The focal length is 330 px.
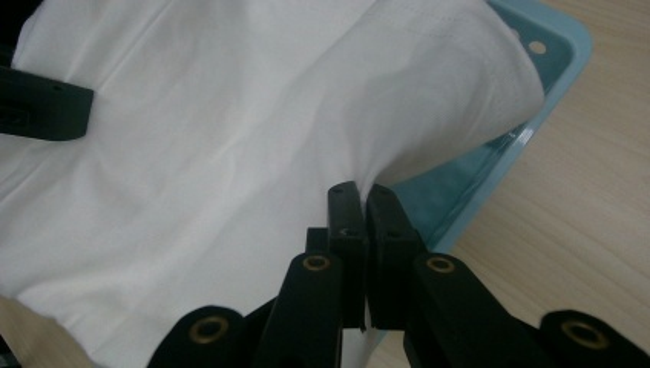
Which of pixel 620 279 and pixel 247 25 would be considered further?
pixel 620 279

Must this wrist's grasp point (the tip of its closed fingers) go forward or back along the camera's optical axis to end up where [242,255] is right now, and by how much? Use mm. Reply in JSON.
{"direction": "forward", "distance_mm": 20}

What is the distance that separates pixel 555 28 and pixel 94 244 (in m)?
0.247

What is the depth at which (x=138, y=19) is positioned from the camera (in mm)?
127

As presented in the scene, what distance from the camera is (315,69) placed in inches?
5.46

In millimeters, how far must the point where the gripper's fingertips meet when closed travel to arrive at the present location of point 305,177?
22

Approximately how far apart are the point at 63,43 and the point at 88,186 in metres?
0.063

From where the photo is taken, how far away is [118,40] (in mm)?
125

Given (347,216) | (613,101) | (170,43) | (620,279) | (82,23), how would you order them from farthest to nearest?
(613,101)
(620,279)
(170,43)
(82,23)
(347,216)

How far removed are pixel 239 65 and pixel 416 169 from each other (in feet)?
0.315

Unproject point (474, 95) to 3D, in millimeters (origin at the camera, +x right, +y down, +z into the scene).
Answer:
(50, -29, 111)

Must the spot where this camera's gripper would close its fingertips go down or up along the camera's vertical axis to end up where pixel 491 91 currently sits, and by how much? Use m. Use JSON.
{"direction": "up", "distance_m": 0.039}

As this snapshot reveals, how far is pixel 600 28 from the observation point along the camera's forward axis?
0.778 feet

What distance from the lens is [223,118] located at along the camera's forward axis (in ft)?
0.525

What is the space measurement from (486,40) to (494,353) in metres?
0.102

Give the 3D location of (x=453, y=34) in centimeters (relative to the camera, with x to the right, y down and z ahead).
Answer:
(4.4, -5.2, 11.4)

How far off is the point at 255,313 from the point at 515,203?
8.64 inches

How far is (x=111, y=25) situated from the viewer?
120 millimetres

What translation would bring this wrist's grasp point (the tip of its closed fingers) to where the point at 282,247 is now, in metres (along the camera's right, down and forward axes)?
(-0.024, 0.017, 0.009)

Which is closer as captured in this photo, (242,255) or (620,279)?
(242,255)

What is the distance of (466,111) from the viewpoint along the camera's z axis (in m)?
0.111

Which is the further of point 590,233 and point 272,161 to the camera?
point 590,233

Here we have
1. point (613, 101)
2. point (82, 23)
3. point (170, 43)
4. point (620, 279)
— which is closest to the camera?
point (82, 23)

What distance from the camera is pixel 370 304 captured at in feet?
0.259

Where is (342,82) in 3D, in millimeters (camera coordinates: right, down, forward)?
(7, -38, 124)

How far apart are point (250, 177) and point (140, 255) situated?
0.067 meters

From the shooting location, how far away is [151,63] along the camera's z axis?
0.445ft
